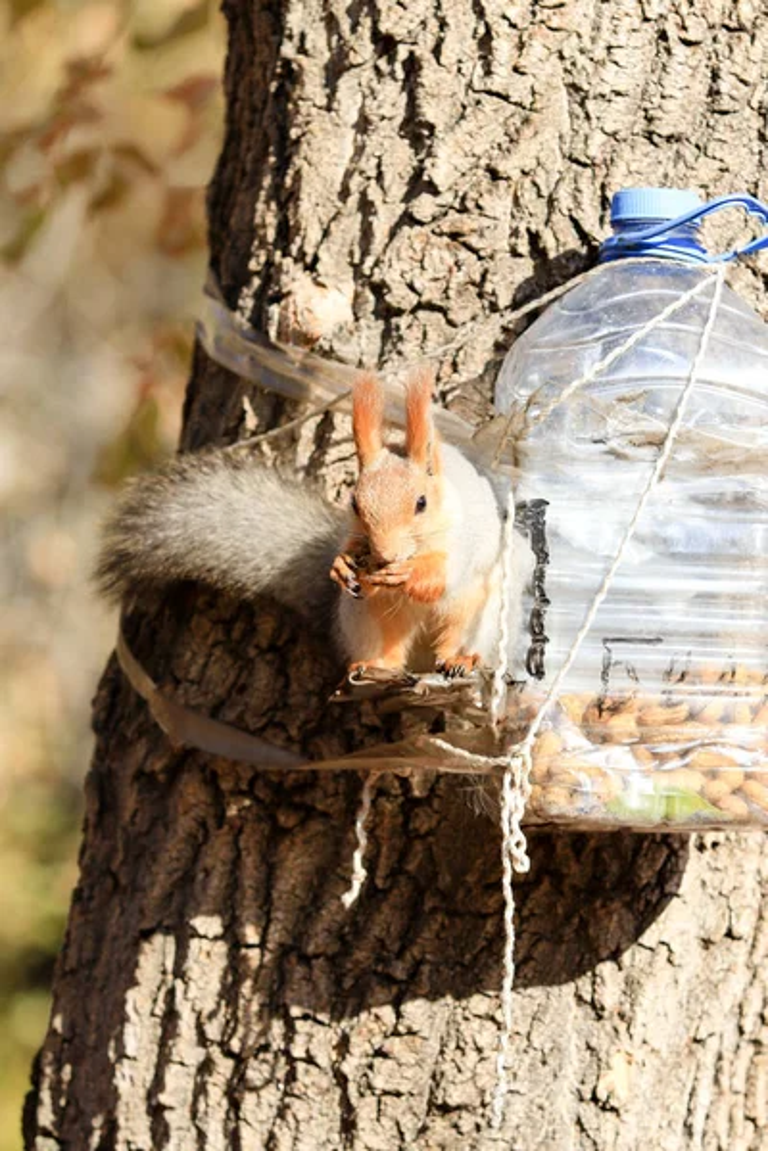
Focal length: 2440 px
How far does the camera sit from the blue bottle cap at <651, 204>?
49.6 in
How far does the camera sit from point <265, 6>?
59.0 in
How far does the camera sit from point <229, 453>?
56.9 in
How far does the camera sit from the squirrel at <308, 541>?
55.4 in
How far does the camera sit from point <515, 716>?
49.2 in
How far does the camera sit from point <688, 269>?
50.5 in
